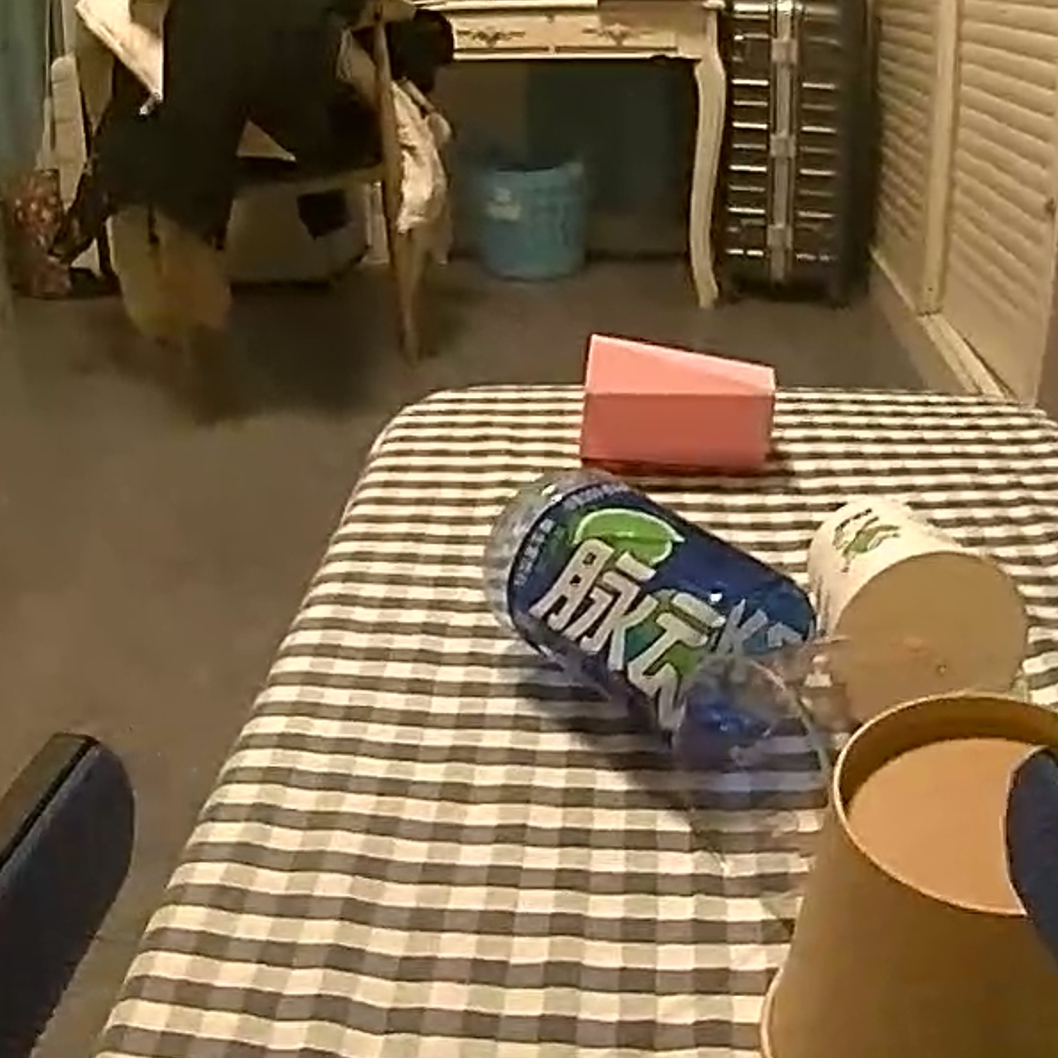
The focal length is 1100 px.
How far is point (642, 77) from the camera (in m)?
2.57
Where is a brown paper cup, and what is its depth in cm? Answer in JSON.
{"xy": [921, 941], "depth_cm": 18.7}
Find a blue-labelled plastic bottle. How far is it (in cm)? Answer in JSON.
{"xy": [655, 612], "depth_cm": 33.4}
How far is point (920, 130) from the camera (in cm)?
209.3
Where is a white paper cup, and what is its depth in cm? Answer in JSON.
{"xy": [921, 594], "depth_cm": 33.8}
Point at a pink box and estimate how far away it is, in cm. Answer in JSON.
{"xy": [676, 399], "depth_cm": 53.0}
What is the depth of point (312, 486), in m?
1.67
